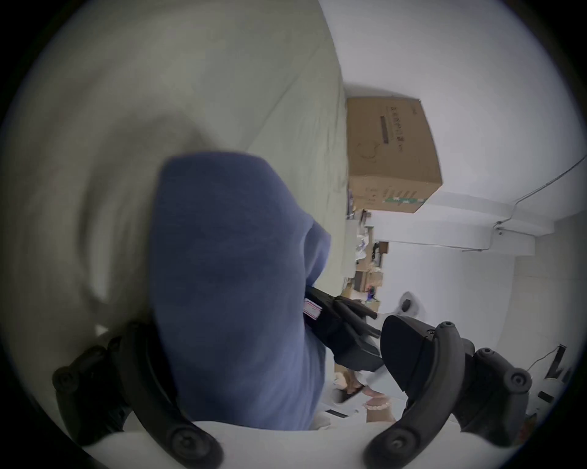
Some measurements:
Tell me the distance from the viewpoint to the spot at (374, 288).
I'd estimate 246.1 cm.

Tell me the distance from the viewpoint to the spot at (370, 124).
I'd estimate 75.6 cm.

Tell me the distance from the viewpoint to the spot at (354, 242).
I'd estimate 78.0 cm.

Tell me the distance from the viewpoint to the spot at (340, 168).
I'd estimate 49.6 cm.

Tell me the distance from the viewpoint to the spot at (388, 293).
I'd estimate 252.8 cm.

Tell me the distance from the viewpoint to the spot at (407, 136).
I'd estimate 68.0 cm.

